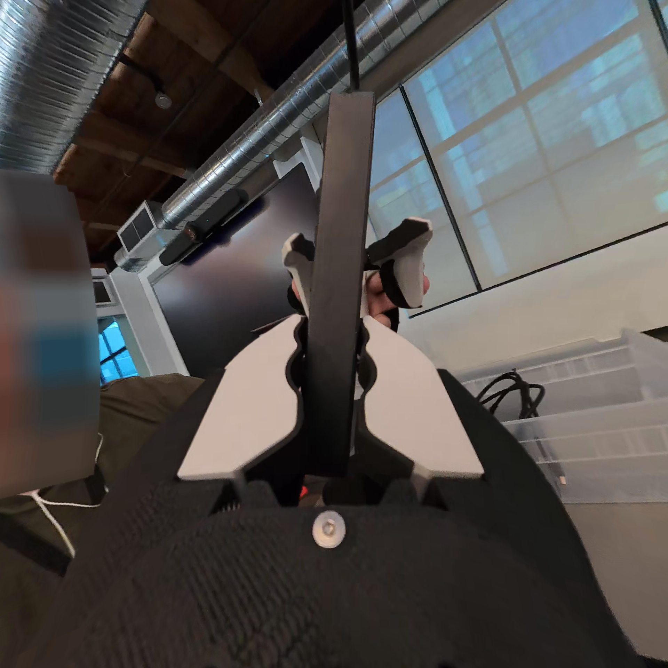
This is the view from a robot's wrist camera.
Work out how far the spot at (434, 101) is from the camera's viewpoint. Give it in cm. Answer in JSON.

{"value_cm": 251}

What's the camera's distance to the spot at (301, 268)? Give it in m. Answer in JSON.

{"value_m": 0.20}

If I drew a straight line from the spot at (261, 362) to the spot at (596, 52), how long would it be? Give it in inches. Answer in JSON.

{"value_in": 134}

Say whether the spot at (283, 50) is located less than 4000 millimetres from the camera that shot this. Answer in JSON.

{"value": true}

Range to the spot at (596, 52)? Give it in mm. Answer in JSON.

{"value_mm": 2022}

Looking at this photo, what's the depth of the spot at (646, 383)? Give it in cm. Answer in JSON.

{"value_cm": 36}

